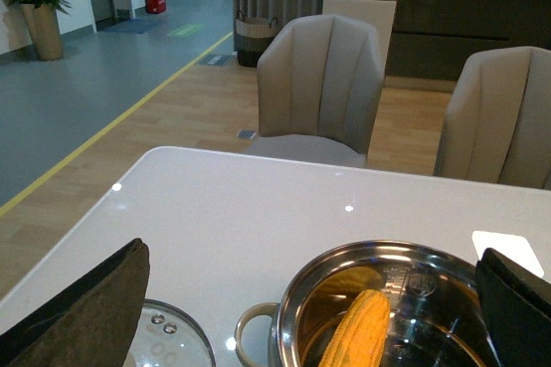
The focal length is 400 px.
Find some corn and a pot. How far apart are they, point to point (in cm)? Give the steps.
Corn: at (354, 347), depth ~ 33.5 cm
Pot: at (295, 310), depth ~ 35.6 cm
Offset in the image plane ~ 5.4 cm
Depth offset = 35.6 - 33.5 = 2.1 cm
Total distance = sqrt(offset in the image plane**2 + depth offset**2) = sqrt(5.4**2 + 2.1**2) = 5.8 cm
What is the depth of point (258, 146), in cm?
155.2
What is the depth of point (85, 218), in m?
0.684
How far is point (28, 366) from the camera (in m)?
0.060
